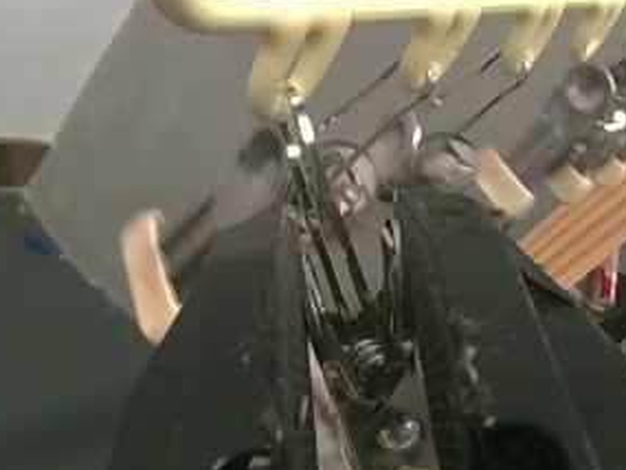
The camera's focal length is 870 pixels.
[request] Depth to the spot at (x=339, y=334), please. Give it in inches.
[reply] About 4.1 inches.
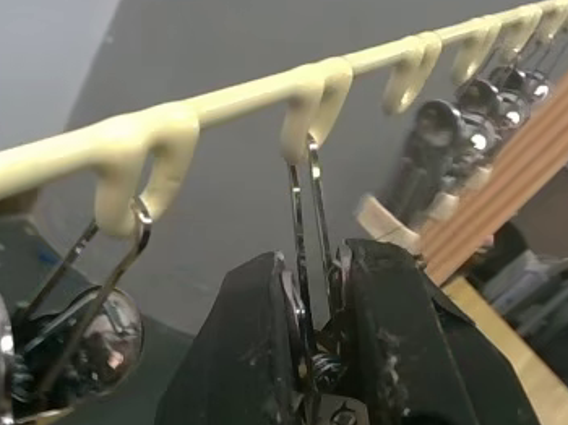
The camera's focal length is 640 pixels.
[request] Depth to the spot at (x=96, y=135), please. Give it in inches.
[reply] About 3.3 inches.
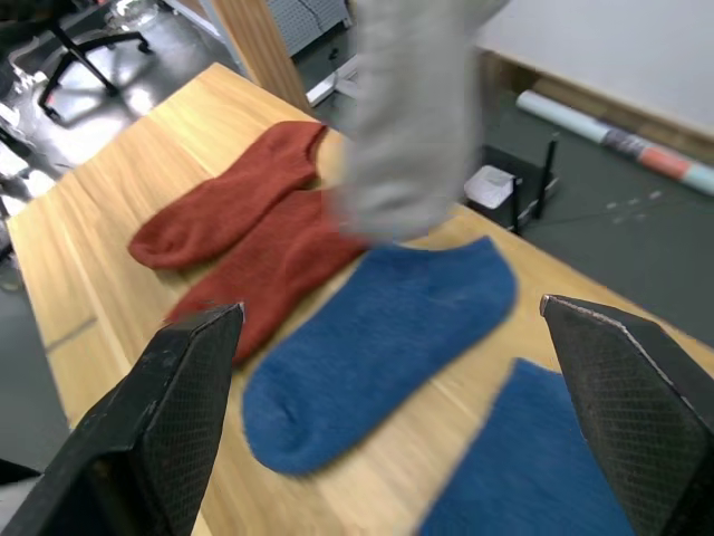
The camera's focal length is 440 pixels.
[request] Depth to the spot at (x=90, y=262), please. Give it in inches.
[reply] About 15.0 inches.
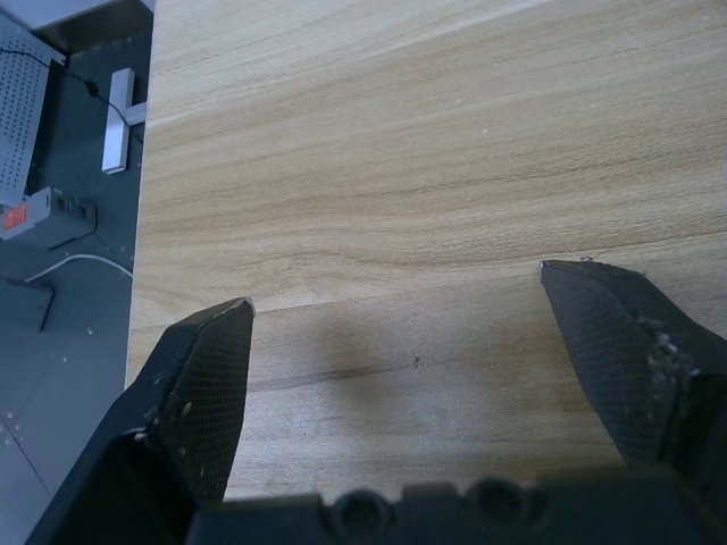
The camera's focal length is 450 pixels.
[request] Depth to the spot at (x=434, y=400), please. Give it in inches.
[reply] About 4.5 inches.
